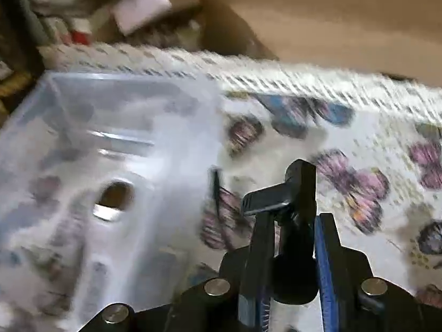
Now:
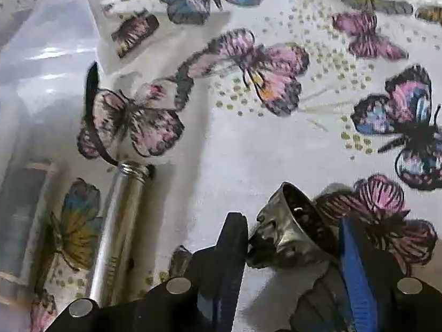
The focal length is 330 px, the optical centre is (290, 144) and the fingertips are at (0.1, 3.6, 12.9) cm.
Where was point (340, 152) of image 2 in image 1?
[407, 267]
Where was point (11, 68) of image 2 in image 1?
[124, 143]
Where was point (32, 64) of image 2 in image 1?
[147, 145]
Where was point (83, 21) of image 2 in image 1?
[197, 116]
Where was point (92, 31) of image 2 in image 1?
[207, 129]
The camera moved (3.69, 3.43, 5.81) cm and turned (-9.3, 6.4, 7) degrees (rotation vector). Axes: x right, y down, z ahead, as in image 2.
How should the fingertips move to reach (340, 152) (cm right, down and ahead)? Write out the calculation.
Same point in image 1: (407, 267)
Lens distortion: too large to triangulate
Depth ≈ 15.3 cm
Right of the camera = (x - centre x) × depth / focal length = (340 - 290) × 15.3 / 330 = 2.3 cm
Down from the camera = (y - centre y) × depth / focal length = (152 - 144) × 15.3 / 330 = 0.4 cm
From the fingertips = (right, down, depth) - fingertips = (2.3, 0.4, 15.3) - (0.1, 3.6, 12.9) = (2.2, -3.2, 2.4) cm
Between the fingers? no
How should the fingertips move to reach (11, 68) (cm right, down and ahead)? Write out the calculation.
Same point in image 1: (124, 143)
Lens distortion: too large to triangulate
Depth ≈ 18.4 cm
Right of the camera ≈ -21.9 cm
Down from the camera ≈ -6.0 cm
From the fingertips = (right, down, depth) - fingertips = (-21.9, -6.0, 18.4) - (0.1, 3.6, 12.9) = (-22.0, -9.6, 5.5) cm
Between the fingers? no
